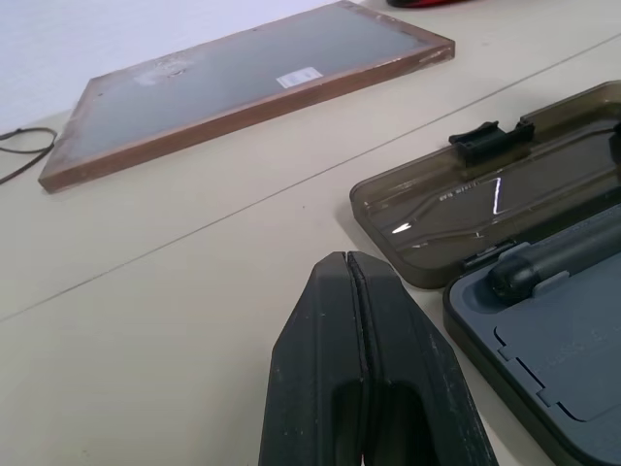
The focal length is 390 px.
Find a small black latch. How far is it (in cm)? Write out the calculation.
Position in the image: (477, 146)
Endpoints: (458, 152), (532, 123)
Apparent span = √((532 − 458)² + (152 − 123)²) = 79 px
True span ≈ 4.7 cm
Depth = focal length × true span / apparent span = 390 × 4.7 / 79 = 23.2 cm
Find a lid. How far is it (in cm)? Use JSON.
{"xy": [499, 189], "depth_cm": 19.8}
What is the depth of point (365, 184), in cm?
21.5
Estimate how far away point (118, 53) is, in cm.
51.0
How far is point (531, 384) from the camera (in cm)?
11.6
